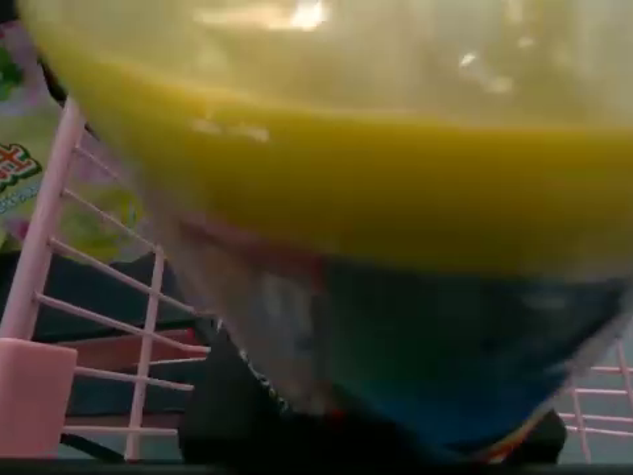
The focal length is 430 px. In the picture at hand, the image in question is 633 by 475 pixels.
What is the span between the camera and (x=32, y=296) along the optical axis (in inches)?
5.31

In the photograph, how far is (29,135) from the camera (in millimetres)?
262

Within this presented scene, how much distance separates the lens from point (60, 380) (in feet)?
0.449

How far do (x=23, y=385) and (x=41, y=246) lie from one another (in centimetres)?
4.3

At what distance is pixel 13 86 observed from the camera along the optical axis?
0.246 metres

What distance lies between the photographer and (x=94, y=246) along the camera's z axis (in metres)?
0.353

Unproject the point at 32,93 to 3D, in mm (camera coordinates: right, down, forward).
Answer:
(-164, -83, 245)

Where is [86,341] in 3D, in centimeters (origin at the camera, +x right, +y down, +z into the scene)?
(-20.3, 9.1, 37.7)

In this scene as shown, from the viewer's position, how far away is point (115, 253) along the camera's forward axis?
372 mm

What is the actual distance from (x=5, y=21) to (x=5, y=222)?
0.157m

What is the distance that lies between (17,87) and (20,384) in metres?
0.196

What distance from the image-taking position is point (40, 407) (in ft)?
0.427

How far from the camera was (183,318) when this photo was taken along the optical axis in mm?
363

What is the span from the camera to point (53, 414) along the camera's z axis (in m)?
0.133

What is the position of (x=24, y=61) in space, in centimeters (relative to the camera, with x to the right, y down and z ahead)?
(-16.5, -9.9, 24.0)
